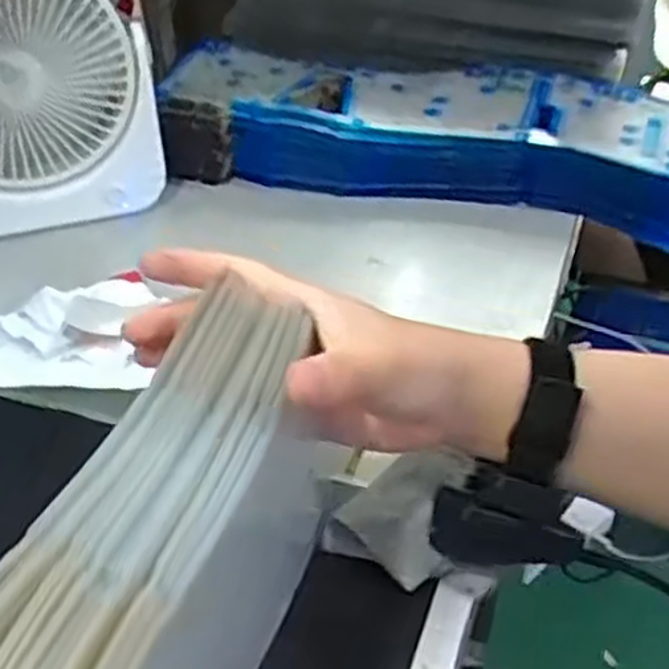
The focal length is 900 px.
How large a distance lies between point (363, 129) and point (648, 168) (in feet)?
0.748

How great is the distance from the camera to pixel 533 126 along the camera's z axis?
77.5 centimetres

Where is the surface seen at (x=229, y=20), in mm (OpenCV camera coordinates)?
(-107, -319, 931)

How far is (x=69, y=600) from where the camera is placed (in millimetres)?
277

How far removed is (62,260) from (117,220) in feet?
0.181

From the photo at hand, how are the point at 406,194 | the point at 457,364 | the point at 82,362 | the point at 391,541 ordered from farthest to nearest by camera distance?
the point at 406,194
the point at 82,362
the point at 391,541
the point at 457,364

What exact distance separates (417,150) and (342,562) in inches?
16.06

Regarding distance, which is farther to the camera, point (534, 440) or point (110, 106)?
point (110, 106)

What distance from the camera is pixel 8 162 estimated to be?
686 millimetres

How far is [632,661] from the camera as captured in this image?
132.1 centimetres

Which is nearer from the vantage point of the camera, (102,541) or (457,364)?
(102,541)

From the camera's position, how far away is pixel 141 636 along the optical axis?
27.4 cm

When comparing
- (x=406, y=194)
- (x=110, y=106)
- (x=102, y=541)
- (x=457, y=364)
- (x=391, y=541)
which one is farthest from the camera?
(x=406, y=194)

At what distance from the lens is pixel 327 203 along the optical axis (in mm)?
758

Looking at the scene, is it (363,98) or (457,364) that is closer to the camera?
(457,364)

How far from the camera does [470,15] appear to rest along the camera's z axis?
0.806 metres

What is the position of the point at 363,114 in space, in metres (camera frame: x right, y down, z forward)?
(0.024, -0.183, 0.765)

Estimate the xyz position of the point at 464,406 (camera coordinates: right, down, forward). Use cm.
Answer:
(5.8, 3.2, 40.5)

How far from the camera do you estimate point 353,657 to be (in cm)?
40.7

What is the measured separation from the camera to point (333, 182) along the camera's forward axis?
0.764m

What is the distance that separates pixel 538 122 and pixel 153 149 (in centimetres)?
32.3

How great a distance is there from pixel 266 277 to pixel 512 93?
446 millimetres
